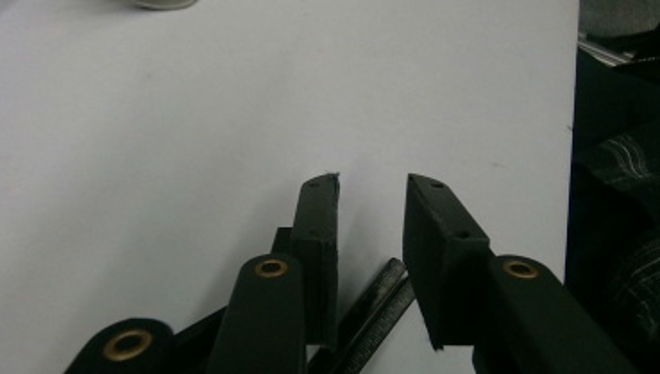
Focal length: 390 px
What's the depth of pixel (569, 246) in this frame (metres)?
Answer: Around 0.231 metres
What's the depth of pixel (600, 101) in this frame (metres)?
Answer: Around 0.284 metres
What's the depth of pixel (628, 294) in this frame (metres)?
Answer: Around 0.206 metres
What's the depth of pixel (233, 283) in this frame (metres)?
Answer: Around 0.126 metres
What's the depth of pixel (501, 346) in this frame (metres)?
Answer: Around 0.066 metres
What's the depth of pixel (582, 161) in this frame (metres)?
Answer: Around 0.254 metres
